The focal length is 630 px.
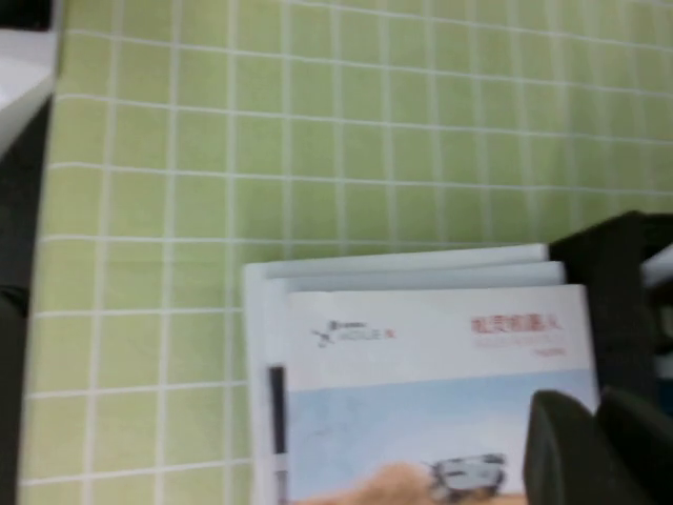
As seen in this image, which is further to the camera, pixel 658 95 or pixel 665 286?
pixel 658 95

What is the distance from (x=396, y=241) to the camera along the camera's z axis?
1.584 ft

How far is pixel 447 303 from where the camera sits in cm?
42.5

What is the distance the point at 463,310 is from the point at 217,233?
179mm

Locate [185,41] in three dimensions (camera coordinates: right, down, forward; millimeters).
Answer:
(-107, -164, 481)

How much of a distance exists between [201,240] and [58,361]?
0.394 ft

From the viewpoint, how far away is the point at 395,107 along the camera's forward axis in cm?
51.4

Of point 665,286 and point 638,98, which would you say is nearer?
point 665,286

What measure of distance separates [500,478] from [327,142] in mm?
267

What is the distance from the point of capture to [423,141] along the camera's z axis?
0.51 meters

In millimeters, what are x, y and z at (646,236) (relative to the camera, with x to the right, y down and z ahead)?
(209, -16, 421)

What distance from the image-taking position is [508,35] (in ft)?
1.86

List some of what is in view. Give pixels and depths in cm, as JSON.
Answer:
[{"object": "holder", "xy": [615, 295], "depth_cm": 42.6}, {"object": "book", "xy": [420, 358], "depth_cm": 40.8}]

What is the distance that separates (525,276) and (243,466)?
235 millimetres

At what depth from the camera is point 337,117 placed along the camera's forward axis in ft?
1.63

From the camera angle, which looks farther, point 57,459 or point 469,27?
point 469,27

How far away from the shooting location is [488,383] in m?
0.42

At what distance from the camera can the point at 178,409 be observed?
417 millimetres
